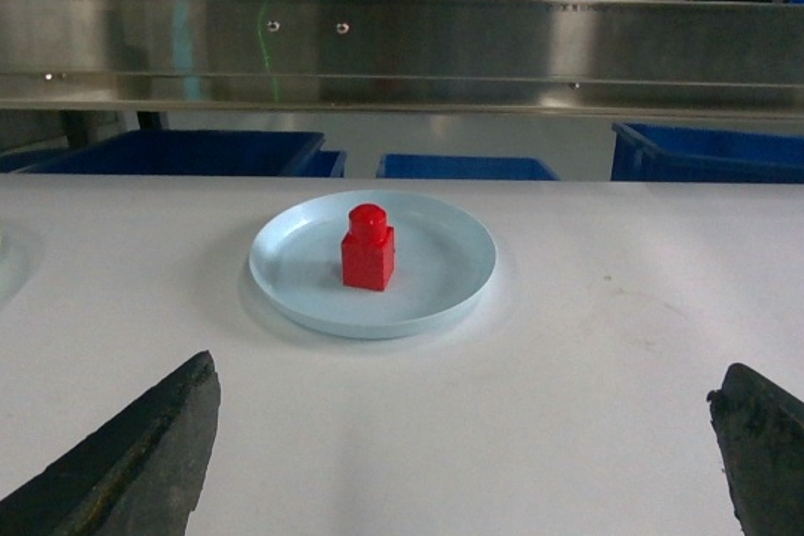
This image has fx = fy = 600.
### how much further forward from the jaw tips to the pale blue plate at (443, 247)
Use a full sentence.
To be level with the pale blue plate at (443, 247), the gripper must still advance 0.340 m.

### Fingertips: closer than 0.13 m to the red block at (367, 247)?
No.

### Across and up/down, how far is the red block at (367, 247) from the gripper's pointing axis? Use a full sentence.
The sideways and vertical offset from the gripper's axis to the red block at (367, 247) is 0.045 m to the left and 0.141 m down.

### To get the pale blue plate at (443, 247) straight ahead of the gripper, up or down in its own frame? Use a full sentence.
In the tool frame, the vertical direction toward the pale blue plate at (443, 247) is down.

